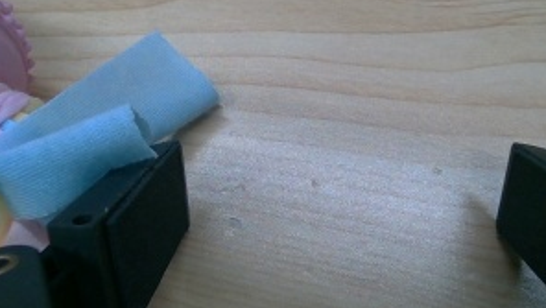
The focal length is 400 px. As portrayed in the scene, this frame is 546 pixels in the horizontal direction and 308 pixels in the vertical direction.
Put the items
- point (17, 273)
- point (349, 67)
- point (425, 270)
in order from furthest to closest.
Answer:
point (349, 67) > point (425, 270) > point (17, 273)

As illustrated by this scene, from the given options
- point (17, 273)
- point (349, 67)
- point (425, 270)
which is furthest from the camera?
point (349, 67)

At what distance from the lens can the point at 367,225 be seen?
101mm

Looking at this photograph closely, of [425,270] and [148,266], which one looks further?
[425,270]

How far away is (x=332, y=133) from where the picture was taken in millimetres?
113

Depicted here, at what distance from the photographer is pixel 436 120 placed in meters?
0.113

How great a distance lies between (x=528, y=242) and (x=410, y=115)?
4.9 centimetres

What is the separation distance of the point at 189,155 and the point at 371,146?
0.051 meters

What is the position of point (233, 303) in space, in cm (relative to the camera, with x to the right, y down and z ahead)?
(-0.9, 3.5, 9.5)

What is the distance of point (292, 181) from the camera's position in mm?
108

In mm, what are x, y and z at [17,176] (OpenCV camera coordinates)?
(-45, 4, 75)

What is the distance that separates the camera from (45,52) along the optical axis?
0.442 ft

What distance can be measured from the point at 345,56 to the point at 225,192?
57 millimetres

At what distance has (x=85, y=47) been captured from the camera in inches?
5.30

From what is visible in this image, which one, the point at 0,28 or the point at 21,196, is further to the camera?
the point at 0,28

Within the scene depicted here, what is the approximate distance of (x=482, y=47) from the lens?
12.3 centimetres

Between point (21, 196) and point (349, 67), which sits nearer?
point (21, 196)

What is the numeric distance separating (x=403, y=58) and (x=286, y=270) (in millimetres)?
74

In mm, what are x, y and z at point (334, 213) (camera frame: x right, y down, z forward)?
(16, 15, 103)

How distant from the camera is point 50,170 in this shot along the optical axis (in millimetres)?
74

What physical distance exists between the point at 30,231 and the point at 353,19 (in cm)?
10.7

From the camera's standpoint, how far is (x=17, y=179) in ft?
0.248
